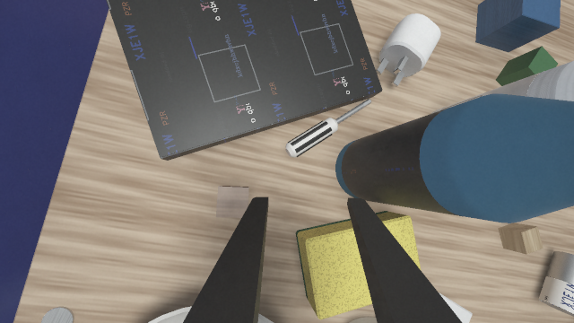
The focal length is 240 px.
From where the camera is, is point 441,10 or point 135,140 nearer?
point 135,140

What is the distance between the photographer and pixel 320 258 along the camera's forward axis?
19.4 centimetres

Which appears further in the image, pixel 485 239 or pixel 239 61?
pixel 485 239

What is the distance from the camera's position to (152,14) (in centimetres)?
20.0

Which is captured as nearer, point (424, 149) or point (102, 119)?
point (424, 149)

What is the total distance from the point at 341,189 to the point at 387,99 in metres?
0.114

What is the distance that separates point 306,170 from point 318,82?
3.34 inches

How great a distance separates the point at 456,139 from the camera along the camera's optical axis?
0.109 m

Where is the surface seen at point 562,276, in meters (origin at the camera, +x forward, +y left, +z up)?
(0.263, -0.307, -0.128)

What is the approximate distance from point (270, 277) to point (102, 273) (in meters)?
0.141

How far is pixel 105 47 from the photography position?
0.209 meters

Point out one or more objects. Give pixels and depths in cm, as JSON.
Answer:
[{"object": "block", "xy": [231, 201], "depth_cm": 19.6}, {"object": "book", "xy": [239, 65], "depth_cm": 21.1}, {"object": "coin", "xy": [58, 316], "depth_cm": 18.6}, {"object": "plug", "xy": [408, 47], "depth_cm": 22.2}, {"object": "sponge", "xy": [343, 264], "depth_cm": 19.8}, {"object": "cube", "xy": [520, 238], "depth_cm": 25.4}]

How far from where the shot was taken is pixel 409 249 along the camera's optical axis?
211 millimetres

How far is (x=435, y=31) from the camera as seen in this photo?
0.750 feet

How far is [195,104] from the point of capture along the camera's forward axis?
20.1cm

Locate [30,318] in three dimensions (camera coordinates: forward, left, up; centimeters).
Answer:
(18.4, 20.0, -12.3)

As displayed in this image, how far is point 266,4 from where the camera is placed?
0.724 feet

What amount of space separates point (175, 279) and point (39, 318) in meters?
0.101
